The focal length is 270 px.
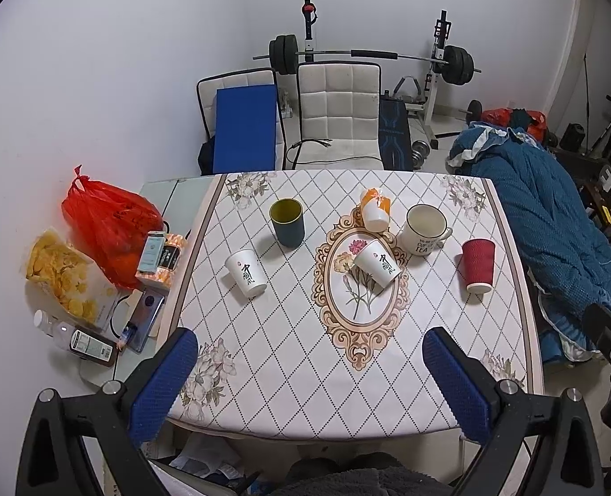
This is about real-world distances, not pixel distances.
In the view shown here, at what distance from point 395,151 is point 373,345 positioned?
1.491 metres

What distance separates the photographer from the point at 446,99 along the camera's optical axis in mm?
2024

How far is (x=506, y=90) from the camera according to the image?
174.8cm

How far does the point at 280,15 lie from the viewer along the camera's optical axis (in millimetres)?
1511

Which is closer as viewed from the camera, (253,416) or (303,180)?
(253,416)

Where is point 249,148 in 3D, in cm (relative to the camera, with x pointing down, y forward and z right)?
(-44.3, 115.0, -24.9)

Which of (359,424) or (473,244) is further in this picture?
(473,244)

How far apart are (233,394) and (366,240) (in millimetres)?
450

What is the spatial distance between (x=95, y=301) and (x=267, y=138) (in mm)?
947

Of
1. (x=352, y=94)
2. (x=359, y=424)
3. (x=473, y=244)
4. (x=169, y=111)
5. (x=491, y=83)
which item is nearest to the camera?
(x=359, y=424)

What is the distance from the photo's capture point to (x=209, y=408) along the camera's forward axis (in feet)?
1.478

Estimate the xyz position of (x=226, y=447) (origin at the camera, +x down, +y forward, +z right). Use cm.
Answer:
(87.1, 92.2, -34.6)

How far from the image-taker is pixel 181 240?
620 mm

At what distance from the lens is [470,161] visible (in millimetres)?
1474

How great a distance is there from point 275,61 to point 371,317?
1751mm

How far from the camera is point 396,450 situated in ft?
2.836

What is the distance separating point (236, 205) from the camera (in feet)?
2.382

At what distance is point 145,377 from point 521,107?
3.208 meters

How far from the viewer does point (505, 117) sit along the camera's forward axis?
1.687m

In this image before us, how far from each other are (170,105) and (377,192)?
91.3cm

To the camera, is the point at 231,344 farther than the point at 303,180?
No

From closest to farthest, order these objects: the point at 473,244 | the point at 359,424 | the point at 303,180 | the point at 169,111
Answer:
1. the point at 359,424
2. the point at 473,244
3. the point at 303,180
4. the point at 169,111

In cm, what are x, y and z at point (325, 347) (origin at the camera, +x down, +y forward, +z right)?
(19.5, 50.9, 3.9)
